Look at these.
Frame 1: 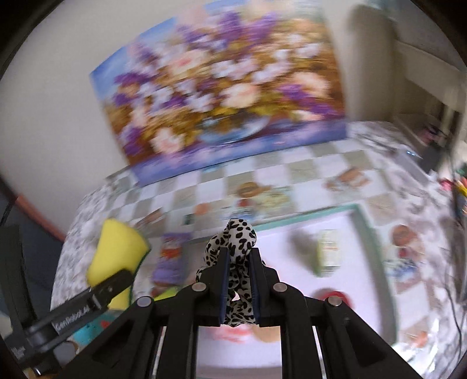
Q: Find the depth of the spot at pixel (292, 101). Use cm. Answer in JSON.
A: {"value_cm": 32.8}
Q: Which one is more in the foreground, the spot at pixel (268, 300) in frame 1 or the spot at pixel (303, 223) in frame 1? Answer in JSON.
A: {"value": "spot at pixel (268, 300) in frame 1"}
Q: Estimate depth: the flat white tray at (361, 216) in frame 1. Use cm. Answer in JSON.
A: {"value_cm": 23.8}
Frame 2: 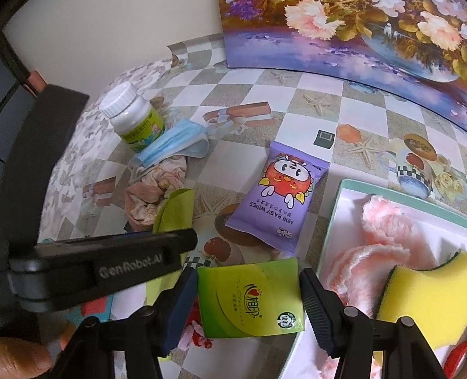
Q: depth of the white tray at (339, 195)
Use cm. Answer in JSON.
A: {"value_cm": 15.7}
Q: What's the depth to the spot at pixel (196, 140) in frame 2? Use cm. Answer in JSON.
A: {"value_cm": 22.6}
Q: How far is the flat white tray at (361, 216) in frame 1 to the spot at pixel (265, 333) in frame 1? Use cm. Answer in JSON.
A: {"value_cm": 23.0}
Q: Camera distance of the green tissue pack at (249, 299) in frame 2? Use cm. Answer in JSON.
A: {"value_cm": 10.5}
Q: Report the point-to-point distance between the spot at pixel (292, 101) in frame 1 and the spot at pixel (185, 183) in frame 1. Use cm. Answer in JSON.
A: {"value_cm": 31.7}
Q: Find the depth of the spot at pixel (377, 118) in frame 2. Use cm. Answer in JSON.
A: {"value_cm": 20.8}
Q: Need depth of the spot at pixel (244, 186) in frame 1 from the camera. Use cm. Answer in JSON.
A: {"value_cm": 36.6}
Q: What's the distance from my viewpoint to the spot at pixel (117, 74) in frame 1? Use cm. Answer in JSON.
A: {"value_cm": 27.7}
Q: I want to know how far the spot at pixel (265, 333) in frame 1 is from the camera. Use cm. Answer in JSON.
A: {"value_cm": 19.5}
